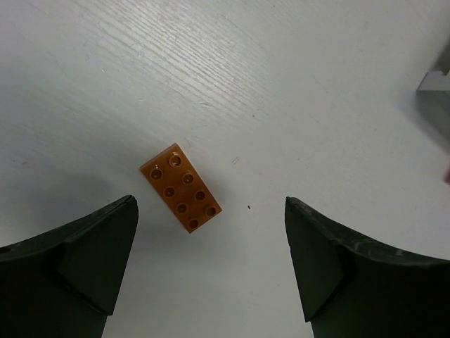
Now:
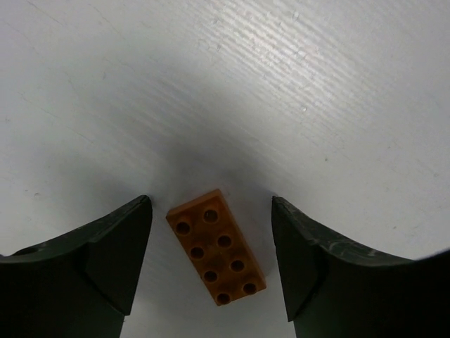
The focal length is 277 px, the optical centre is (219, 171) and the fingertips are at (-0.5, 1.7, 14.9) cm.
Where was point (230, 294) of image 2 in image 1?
[198, 220]
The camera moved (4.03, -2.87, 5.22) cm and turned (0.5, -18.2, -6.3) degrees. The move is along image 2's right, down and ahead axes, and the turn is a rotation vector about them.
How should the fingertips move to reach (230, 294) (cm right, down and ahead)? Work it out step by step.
In image 1: (198, 220)
Lens distortion: small
Corrected for the turn = (198, 220) rotated by (-0.5, 18.2, 6.3) degrees = (282, 226)
Shift in y = 226 − 294 = -68 px
Pixels from centre = 226 − 171 = 55 px
Depth = (focal length × move down − pixels from centre × move ahead) ÷ shift = (277 × (-2.87) − 55 × 5.22) ÷ (-68) = (-794.99 − 287.1) ÷ (-68) = -1082.09 ÷ (-68) = 15.9 cm
Right of the camera = (x − centre x) × depth ÷ focal length = (230 − 219) × 15.9 ÷ 277 = 0.6 cm
Down from the camera = (y − centre y) × depth ÷ focal length = (294 − 171) × 15.9 ÷ 277 = 7.1 cm
From the fingertips = (right, down, depth) − fingertips = (0.6, 7.1, 15.9) − (-0.5, 1.7, 14.9) = (1.1, 5.4, 1.0) cm
Would closing now pinch that exact spot? no
